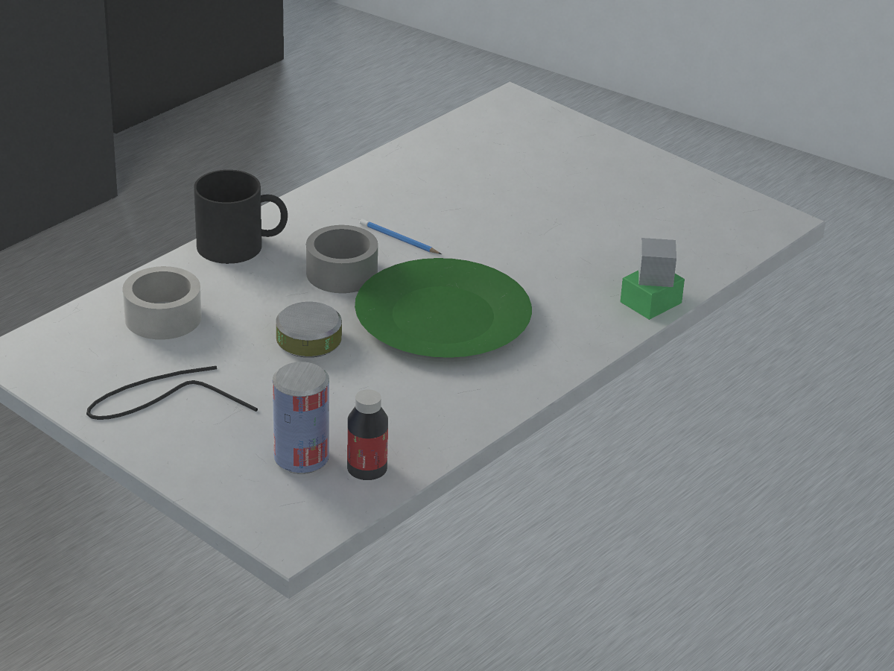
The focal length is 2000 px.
how far the block near <657, 262> from the bottle near <367, 437>
Give it in m.

0.53 m

Along the viewing direction, how far away is pixel <22, 514> in m?

3.72 m

Less than 1 m between the lens and the bottle near <367, 437>? Answer yes or no.

no

